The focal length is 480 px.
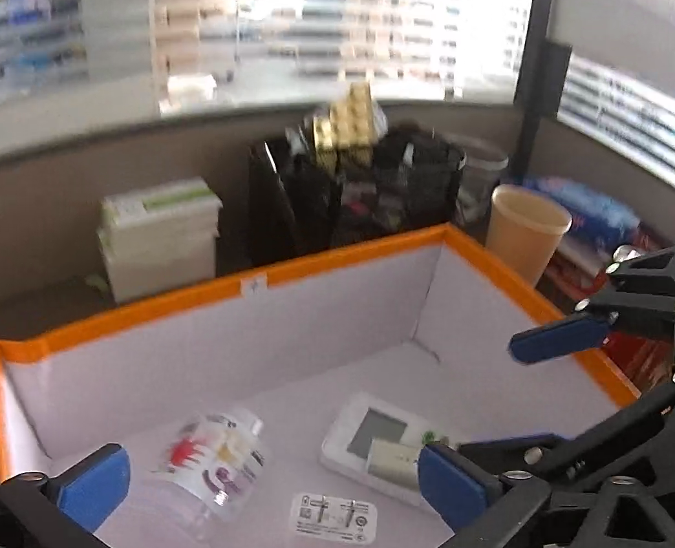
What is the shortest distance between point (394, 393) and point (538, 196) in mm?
239

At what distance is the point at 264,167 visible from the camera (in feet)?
1.24

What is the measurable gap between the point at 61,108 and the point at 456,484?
1.218 ft

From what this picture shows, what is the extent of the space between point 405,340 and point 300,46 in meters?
0.27

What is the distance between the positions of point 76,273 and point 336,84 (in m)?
0.30

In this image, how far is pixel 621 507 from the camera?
2.94 inches

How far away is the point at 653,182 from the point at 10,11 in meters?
0.65

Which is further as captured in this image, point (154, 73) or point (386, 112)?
point (386, 112)

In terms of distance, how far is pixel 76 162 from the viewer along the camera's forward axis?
1.126 feet

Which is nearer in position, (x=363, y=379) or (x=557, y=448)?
(x=557, y=448)

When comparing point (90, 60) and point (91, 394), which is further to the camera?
point (90, 60)

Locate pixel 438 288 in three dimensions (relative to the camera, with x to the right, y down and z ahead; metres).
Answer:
(0.072, 0.009, 0.339)

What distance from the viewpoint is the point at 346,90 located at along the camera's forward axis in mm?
456

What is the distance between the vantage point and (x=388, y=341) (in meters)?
0.36

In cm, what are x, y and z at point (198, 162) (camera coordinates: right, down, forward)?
(-11.9, -10.0, 40.5)

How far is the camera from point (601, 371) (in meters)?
0.23

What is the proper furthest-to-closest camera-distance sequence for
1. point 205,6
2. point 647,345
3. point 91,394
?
point 205,6
point 647,345
point 91,394

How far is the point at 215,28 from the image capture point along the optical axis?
1.166ft

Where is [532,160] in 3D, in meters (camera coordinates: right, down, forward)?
(0.278, -0.165, 0.636)

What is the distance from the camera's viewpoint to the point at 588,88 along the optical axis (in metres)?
0.53

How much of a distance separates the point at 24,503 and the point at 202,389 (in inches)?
8.21

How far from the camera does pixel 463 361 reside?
333 mm

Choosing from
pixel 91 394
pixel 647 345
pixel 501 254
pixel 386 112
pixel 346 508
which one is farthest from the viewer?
pixel 386 112
